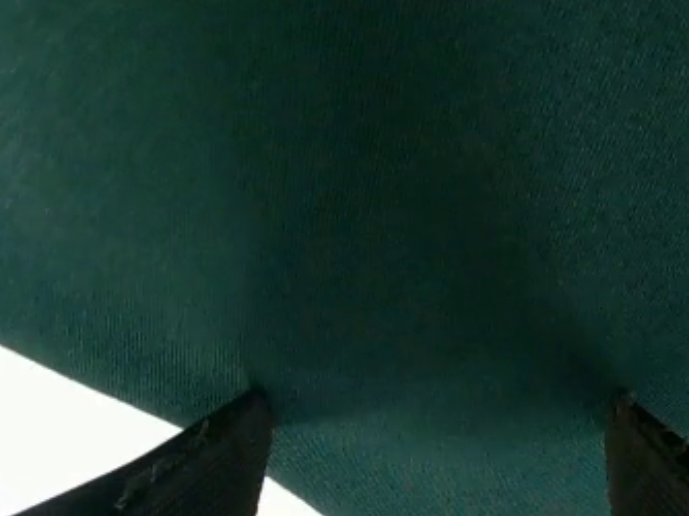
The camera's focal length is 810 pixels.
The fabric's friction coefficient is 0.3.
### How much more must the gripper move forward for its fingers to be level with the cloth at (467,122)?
0.3 inches.

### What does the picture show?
A close-up of dark green fabric over a white surface, with two dark gripper fingertips at the lower edge.

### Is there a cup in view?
No, there is no cup in view.

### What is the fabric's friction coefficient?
The fabric's friction coefficient is 0.3.

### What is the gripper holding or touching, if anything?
It looks to be at the dark green fabric.

